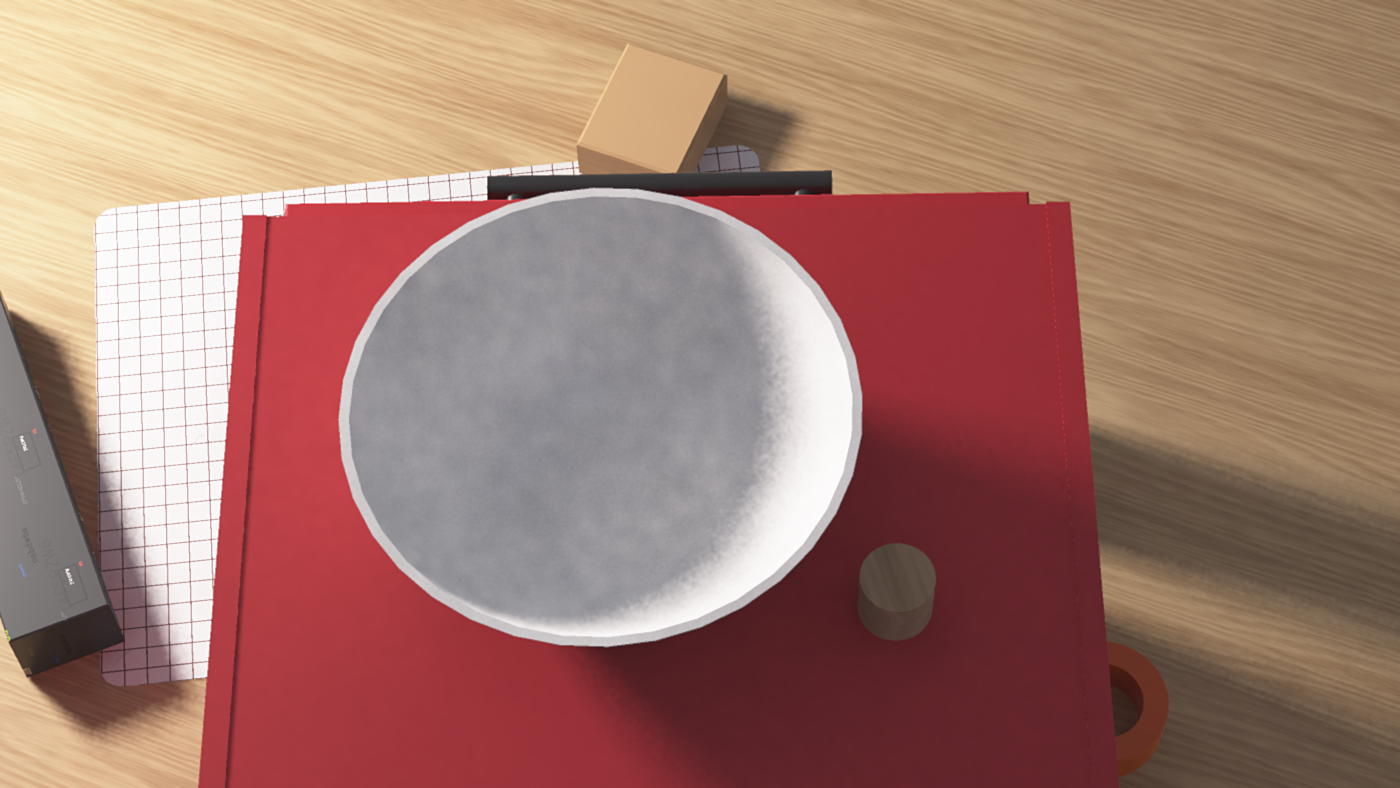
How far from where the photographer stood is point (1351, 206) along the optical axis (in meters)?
1.314

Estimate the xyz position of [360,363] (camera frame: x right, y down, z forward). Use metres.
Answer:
(-0.102, -0.009, 0.895)

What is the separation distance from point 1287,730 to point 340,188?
0.475m

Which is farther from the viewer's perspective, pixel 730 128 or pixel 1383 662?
pixel 730 128

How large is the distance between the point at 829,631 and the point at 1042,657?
64mm

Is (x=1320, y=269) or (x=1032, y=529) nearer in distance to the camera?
(x=1032, y=529)

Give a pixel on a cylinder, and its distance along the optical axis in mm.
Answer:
(896, 591), 879 mm

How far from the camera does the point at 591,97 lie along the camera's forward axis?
1.348 m

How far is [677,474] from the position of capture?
3.011ft

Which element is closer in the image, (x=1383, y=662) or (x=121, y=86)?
(x=1383, y=662)

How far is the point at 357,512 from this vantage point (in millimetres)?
918

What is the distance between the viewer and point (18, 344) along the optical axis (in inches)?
49.47

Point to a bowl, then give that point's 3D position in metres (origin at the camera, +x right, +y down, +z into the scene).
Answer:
(600, 417), at (-0.031, 0.007, 0.928)

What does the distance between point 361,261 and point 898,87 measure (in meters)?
0.445

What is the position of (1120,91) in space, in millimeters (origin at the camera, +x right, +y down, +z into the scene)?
(190, -137, 1346)

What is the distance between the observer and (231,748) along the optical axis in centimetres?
88.0

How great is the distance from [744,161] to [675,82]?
0.047m

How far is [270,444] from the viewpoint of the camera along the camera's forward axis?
36.61 inches

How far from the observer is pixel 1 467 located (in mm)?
1219
